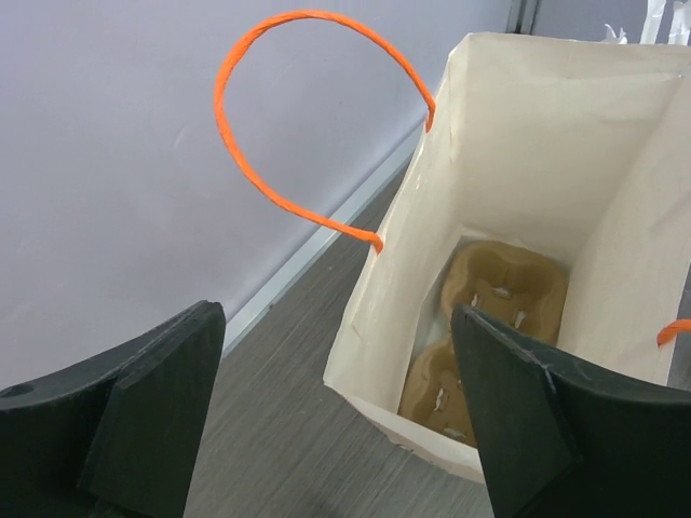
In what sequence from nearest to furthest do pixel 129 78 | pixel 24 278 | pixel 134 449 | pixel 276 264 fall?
pixel 134 449 < pixel 129 78 < pixel 24 278 < pixel 276 264

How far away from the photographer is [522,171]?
1.026 ft

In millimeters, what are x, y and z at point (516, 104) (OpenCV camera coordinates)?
(104, -96, 258)

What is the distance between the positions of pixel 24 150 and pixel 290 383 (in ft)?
0.986

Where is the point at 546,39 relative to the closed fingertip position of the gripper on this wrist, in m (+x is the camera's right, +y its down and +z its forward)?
(0.111, -0.138, 0.077)

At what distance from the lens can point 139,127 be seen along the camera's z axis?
29.2cm

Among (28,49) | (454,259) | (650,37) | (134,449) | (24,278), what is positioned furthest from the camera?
(454,259)

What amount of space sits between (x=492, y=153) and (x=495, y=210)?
0.082m

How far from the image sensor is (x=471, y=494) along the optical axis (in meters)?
0.365

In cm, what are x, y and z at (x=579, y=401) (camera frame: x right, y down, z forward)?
(4.0, 2.4, 7.2)

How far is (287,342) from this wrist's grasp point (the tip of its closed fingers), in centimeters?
32.2

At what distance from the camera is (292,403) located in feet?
1.401

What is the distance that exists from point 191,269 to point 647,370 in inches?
14.35

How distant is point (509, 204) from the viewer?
358 mm

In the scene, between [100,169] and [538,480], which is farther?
[100,169]

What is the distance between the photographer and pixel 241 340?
469mm

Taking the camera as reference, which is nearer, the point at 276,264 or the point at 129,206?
the point at 129,206

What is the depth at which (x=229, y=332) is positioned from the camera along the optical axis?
480mm

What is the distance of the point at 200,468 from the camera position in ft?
1.355

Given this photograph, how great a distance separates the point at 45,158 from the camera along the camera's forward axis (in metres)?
0.257

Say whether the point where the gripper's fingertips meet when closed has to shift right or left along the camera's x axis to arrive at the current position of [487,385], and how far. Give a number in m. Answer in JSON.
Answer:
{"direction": "right", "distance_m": 0.042}

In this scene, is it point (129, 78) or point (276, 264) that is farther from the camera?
point (276, 264)

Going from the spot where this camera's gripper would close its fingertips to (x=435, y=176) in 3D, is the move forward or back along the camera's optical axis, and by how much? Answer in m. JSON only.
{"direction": "forward", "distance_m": 0.128}

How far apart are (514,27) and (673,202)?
553 mm

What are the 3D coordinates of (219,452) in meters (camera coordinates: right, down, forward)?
(-0.125, 0.189, 0.417)

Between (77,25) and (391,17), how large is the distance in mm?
297

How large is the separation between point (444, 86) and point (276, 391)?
0.331 m
